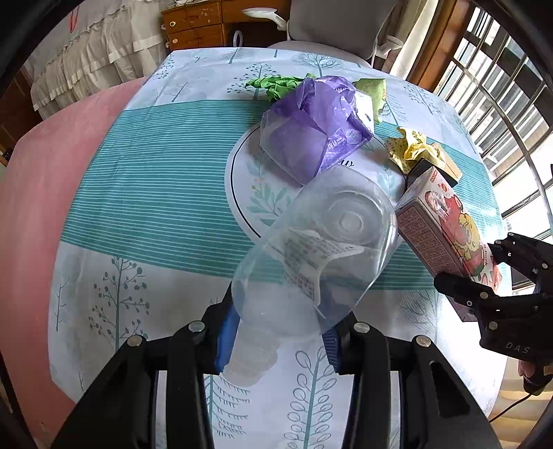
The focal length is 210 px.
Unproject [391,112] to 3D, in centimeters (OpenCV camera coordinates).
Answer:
(17.7, -18.6, 25.2)

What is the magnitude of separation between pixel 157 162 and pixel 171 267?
0.122m

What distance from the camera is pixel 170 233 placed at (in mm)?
176

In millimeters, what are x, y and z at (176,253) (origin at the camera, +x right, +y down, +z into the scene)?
(-86, 17, 171)

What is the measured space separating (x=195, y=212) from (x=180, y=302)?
80mm

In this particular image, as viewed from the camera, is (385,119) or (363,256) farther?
(385,119)

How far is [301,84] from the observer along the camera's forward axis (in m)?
0.174

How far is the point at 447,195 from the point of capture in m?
0.119

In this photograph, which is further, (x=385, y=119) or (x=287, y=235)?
(x=385, y=119)

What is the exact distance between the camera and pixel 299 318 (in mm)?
79

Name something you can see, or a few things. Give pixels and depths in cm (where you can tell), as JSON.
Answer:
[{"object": "grey chair", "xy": [331, 27]}, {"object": "clear plastic bottle", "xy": [311, 255]}, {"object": "teal tree-print cloth", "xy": [155, 172], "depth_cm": 19.8}]

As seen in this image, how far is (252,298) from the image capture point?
86mm

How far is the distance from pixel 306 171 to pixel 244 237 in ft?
0.249

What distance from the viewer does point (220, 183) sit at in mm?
194

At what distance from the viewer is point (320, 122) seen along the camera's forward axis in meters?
0.160

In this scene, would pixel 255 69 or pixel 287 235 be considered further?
pixel 255 69

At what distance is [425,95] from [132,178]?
54.1cm

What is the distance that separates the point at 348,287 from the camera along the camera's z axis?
74mm
